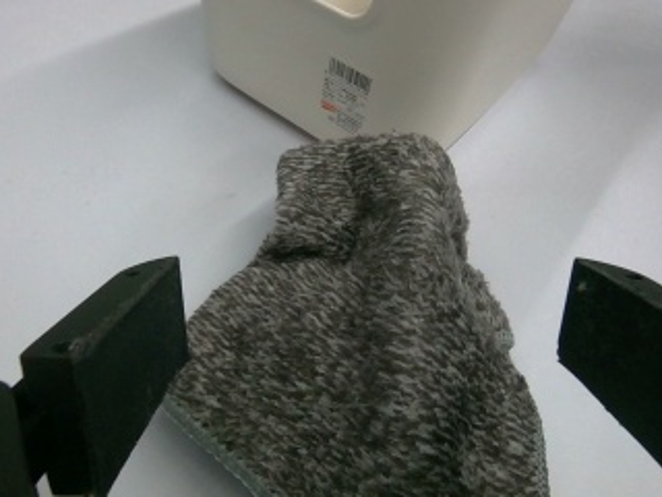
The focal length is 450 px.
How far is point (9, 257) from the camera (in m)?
0.203
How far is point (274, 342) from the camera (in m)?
0.144
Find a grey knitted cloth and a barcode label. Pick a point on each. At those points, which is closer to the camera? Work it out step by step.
Grey knitted cloth: pixel (350, 390), depth ≈ 12.9 cm
Barcode label: pixel (356, 77), depth ≈ 21.6 cm
Compare the depths: 12.9 < 21.6
Closer: grey knitted cloth
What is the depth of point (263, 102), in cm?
27.4
